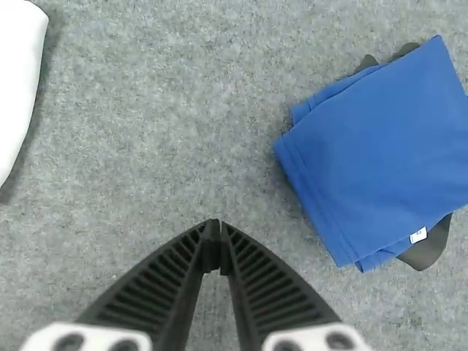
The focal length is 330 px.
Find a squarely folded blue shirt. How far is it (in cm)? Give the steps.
Location: (380, 153)
Edges: (348, 77), (427, 230)
Apparent span = √((427 - 348)² + (230 - 77)²) = 172 px
True span ≈ 14.4 cm
Distance = focal length × true span / apparent span = 330 × 14.4 / 172 = 27.6 cm
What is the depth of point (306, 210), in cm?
27.1
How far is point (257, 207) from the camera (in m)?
0.28
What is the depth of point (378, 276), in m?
0.30
